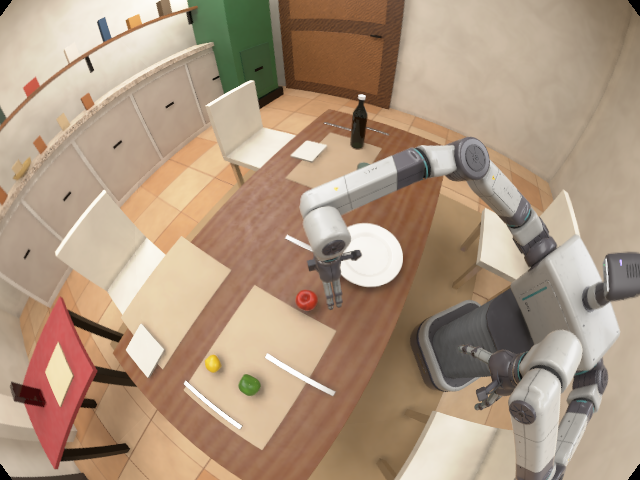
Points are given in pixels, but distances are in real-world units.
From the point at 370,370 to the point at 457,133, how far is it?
10.835 feet

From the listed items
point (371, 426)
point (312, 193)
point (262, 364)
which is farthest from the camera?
point (371, 426)

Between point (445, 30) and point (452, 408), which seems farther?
point (445, 30)

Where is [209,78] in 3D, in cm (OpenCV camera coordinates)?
(-144.3, -210.9, 232.7)

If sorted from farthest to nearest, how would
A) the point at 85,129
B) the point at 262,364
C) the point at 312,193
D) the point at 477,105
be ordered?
the point at 477,105, the point at 85,129, the point at 262,364, the point at 312,193

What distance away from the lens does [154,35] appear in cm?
175.2

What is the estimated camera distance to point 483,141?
2.54 m

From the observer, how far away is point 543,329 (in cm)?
44.2

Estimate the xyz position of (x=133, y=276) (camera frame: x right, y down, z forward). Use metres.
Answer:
(-1.125, 0.220, 1.096)

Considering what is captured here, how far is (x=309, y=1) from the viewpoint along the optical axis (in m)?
1.99

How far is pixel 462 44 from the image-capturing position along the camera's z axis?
1.71m

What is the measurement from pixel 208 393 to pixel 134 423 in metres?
1.35

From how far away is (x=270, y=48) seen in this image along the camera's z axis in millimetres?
2506

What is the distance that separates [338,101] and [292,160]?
255.4 cm

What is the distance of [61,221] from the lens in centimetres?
133.9

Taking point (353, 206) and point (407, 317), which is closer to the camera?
point (353, 206)

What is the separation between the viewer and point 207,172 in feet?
7.34

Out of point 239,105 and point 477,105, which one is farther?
point 477,105

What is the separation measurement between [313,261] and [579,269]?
0.72 meters

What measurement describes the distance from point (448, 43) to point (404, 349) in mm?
3222

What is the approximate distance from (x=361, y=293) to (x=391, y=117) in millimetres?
2870

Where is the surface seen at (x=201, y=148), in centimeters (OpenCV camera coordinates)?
(-146.6, -113.2, 250.6)

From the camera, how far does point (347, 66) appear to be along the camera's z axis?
2.66 m
